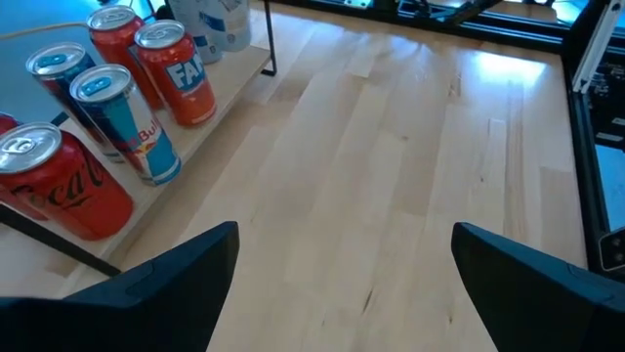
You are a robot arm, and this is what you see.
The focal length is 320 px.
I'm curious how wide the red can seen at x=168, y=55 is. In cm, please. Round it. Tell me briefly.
About 6cm.

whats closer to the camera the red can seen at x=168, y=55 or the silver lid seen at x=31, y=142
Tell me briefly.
The silver lid, by the look of it.

